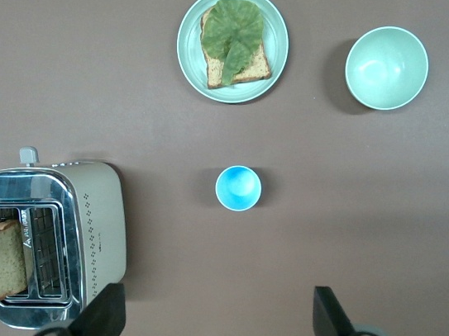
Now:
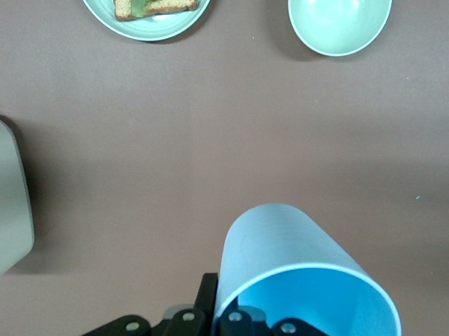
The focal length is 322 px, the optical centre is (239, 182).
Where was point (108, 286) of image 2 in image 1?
[184, 312]
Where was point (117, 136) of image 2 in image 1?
[201, 178]
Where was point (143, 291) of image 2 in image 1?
[215, 318]
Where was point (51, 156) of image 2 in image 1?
[146, 196]
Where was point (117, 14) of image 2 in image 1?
[209, 84]
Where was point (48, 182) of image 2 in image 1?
[141, 217]
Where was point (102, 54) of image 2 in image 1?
[193, 113]
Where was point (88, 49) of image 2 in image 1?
[183, 111]
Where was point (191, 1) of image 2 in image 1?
[267, 72]
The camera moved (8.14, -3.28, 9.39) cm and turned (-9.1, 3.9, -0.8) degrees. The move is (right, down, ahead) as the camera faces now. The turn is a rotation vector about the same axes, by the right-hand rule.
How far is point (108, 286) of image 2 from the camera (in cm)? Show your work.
Match in image 1: (184, 312)
Lens distortion: small
Without the rotation = (184, 312) rotated by (9.1, -3.9, 0.8) degrees = (163, 256)
Parallax in x = 163 − 108 = 55 px
Pixels from centre = 163 − 239 = -76 px
Depth = (focal length × move right − pixels from centre × move ahead) ÷ parallax = (322 × 8.14 − (-76) × 9.39) ÷ 55 = (2621.08 − (-713.64)) ÷ 55 = 3334.72 ÷ 55 = 60.6 cm
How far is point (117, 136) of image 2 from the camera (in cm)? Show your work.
Match in image 1: (201, 178)
Lens distortion: small
Without the rotation = (201, 178) rotated by (9.1, -3.9, 0.8) degrees = (178, 125)
Parallax in x = 178 − 117 = 61 px
Pixels from centre = 178 − 239 = -61 px
Depth = (focal length × move right − pixels from centre × move ahead) ÷ parallax = (322 × 8.14 − (-61) × 9.39) ÷ 61 = (2621.08 − (-572.79)) ÷ 61 = 3193.87 ÷ 61 = 52.4 cm
